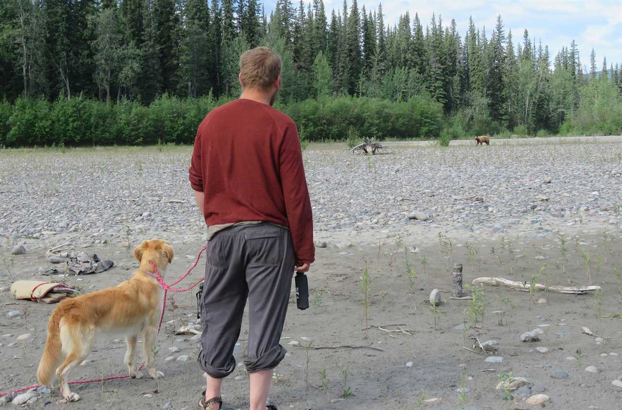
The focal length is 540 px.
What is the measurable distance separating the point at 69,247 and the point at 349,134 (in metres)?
29.7

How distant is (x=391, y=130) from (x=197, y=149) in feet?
201

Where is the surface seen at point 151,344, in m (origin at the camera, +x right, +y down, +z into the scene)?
(-1.26, 1.10, 4.26)

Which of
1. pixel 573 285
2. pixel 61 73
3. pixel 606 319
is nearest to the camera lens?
pixel 606 319

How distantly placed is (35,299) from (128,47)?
65.8m

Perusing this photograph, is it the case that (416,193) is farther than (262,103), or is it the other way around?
(416,193)

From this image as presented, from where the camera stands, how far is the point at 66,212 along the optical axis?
39.5ft

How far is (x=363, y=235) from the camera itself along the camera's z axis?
9430mm

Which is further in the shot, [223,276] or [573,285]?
[573,285]

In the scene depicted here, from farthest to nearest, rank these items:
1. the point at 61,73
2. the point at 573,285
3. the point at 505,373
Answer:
the point at 61,73
the point at 573,285
the point at 505,373

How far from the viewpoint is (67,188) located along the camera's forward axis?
52.9ft

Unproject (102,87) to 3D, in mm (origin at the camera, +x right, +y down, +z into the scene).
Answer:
(-26276, -14840, 68062)

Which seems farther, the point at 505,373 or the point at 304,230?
the point at 505,373

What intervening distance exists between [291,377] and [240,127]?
2.15 meters

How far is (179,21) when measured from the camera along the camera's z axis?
78.8 meters

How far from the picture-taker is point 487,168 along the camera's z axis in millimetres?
18500

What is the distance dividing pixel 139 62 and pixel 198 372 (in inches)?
2736

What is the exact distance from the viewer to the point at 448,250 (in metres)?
8.02

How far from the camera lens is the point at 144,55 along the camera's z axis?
231 feet

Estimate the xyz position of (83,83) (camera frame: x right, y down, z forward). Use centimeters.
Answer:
(-2906, -1554, 6900)

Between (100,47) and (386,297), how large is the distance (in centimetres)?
6633

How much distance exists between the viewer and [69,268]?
288 inches

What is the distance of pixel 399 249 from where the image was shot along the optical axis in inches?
330
